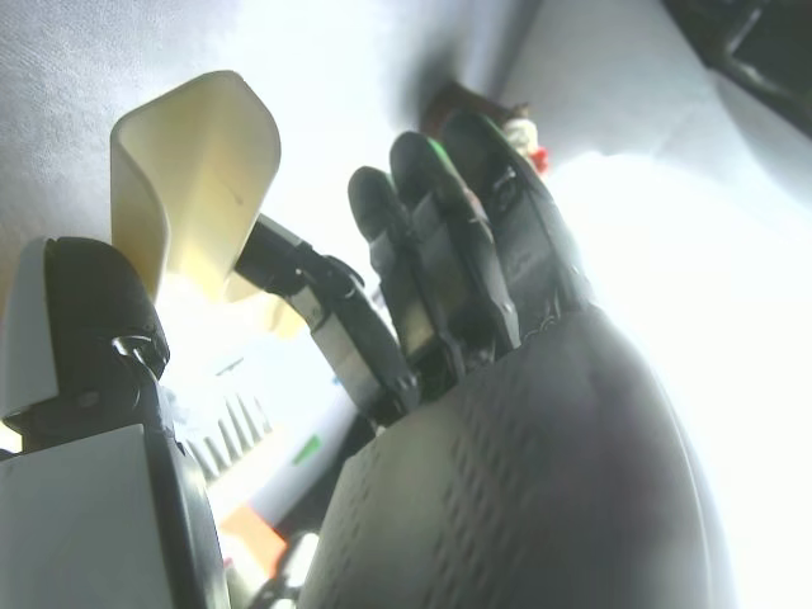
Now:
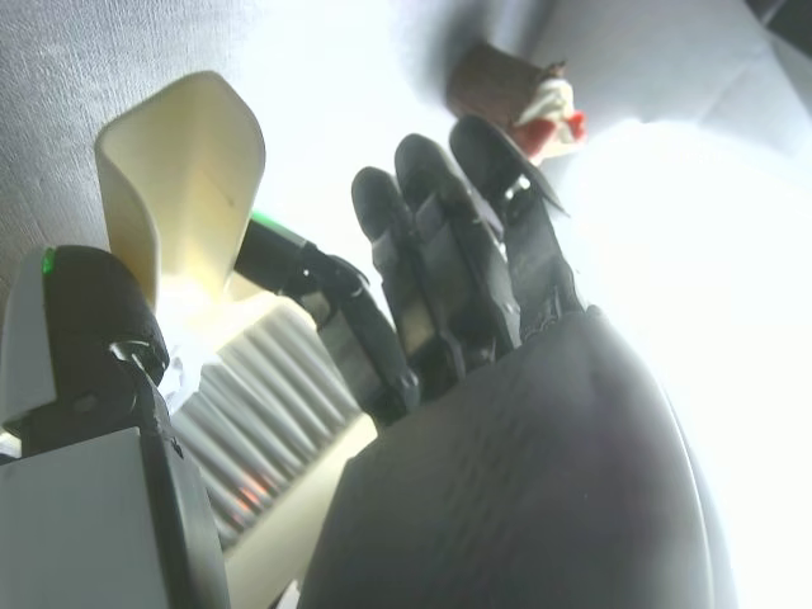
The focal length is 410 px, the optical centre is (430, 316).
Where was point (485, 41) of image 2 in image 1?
[456, 80]
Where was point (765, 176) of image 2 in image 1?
[714, 205]
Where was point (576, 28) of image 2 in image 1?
[541, 70]
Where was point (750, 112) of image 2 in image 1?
[697, 146]
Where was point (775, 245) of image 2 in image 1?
[728, 269]
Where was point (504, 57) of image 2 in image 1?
[474, 96]
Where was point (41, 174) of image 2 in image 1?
[33, 169]
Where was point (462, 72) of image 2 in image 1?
[436, 105]
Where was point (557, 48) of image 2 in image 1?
[525, 88]
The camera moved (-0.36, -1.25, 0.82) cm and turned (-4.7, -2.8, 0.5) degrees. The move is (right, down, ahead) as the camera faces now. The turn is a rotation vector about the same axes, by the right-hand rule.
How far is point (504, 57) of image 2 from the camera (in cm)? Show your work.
In image 1: (474, 96)
Lens distortion: small
With the camera's turn undone = (474, 96) rotated by (4.7, 2.8, -0.5) degrees = (495, 48)
Disparity in x = 495 - 504 = -9 px, too small to triangulate
Depth by eye ≈ 23.9 cm
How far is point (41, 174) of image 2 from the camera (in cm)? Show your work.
In image 1: (33, 169)
Lens distortion: too large to triangulate
Depth by eye ≈ 11.0 cm
